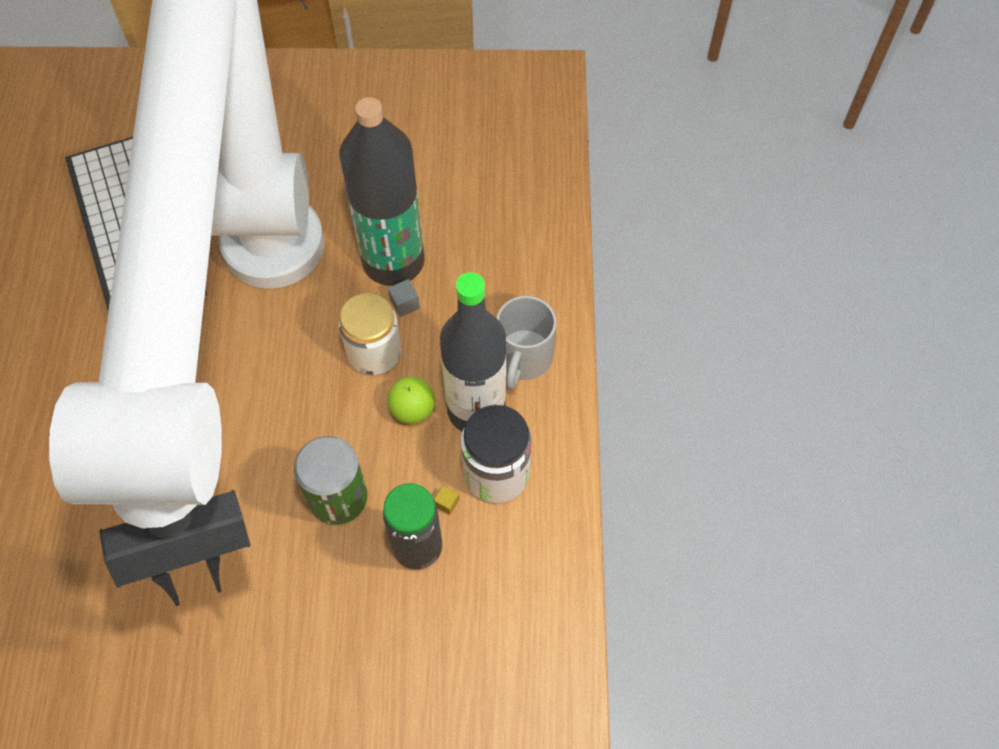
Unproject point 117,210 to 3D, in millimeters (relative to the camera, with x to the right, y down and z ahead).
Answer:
(-539, -232, 1505)

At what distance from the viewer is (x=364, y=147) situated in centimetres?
123.7

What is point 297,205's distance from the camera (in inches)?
53.62

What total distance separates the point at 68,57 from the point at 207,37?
0.731m

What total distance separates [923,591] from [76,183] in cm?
167.8

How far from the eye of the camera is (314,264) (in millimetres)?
1469

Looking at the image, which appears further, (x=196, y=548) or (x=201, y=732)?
(x=201, y=732)

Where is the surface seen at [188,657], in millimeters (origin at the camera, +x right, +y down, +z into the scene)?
(-360, 329, 1235)

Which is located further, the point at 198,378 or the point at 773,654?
the point at 773,654

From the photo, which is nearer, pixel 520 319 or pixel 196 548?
pixel 196 548

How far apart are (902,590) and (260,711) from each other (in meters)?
1.360

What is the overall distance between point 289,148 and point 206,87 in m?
0.540

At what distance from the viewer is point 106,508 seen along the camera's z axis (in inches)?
51.94

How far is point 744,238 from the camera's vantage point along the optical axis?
8.018 feet

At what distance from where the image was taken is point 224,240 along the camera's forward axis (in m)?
1.460

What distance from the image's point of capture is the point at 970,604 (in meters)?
2.054

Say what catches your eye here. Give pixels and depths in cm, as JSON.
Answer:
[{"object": "jar", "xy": [496, 453], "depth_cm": 121.8}, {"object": "block", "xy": [446, 499], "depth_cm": 129.9}]

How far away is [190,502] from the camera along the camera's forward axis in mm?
927
